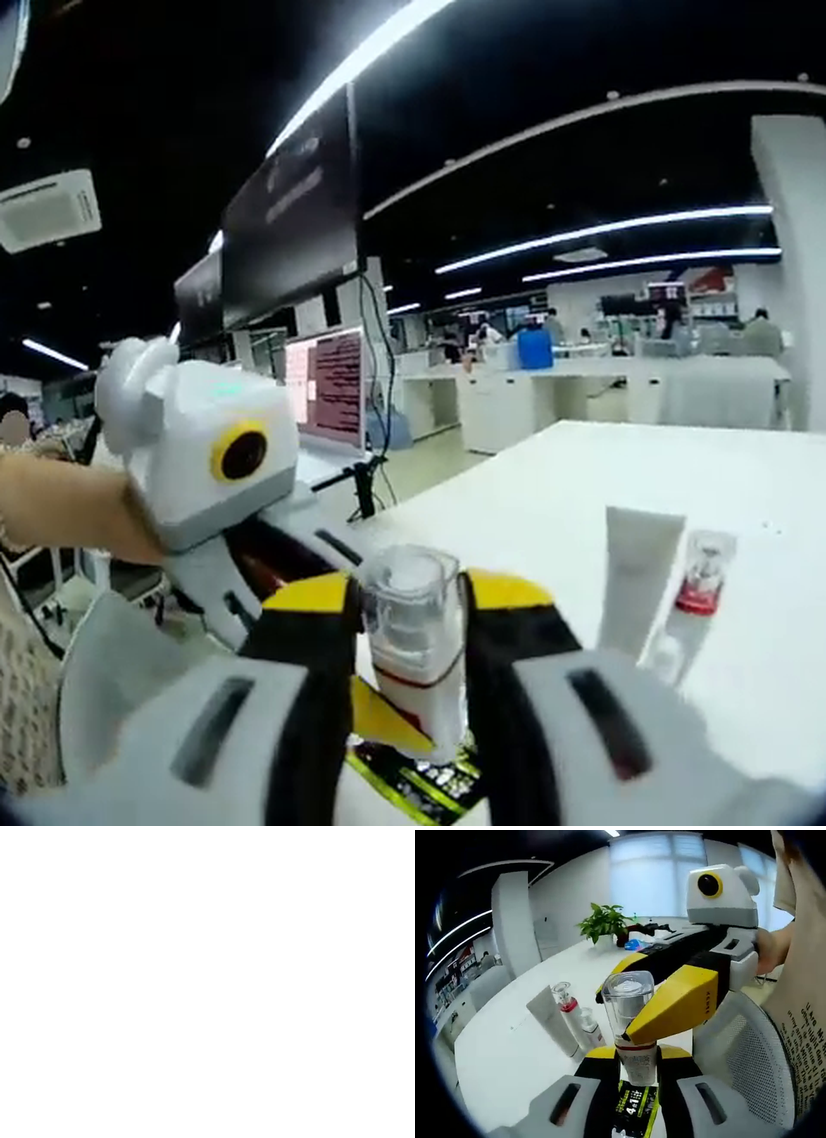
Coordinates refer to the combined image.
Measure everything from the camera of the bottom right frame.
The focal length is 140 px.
closest between the green plant at (604, 923) and the spot at (690, 973) = The spot at (690, 973)
the small white bottle at (590, 1028)–the green plant at (604, 923) distance = 0.792m
distance the white tube at (553, 1022) to the spot at (526, 959) = 2.828m
straight-line distance the spot at (596, 966) to the spot at (655, 1086) = 0.670m
measured distance the spot at (615, 1051) to the spot at (632, 962) = 0.069m
